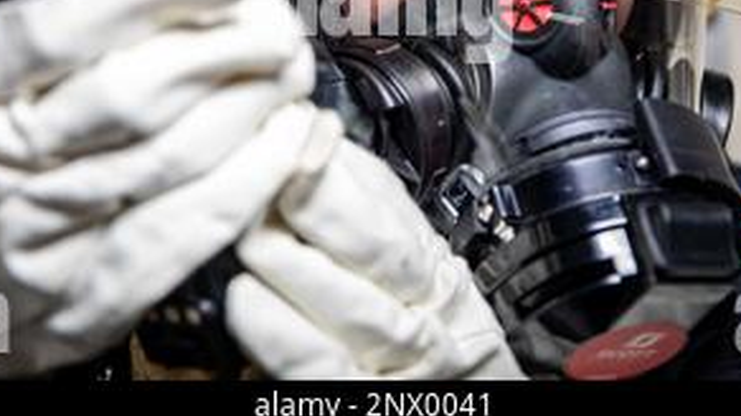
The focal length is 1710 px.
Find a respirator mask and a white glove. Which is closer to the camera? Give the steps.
Respirator mask: at (529, 46), depth ≈ 66.8 cm
White glove: at (359, 282), depth ≈ 55.0 cm
Compare the depths: 55.0 < 66.8
Closer: white glove
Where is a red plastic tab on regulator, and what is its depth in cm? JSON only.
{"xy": [625, 353], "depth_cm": 62.4}
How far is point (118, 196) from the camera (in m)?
0.514
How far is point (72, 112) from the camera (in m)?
0.505
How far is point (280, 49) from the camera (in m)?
0.525
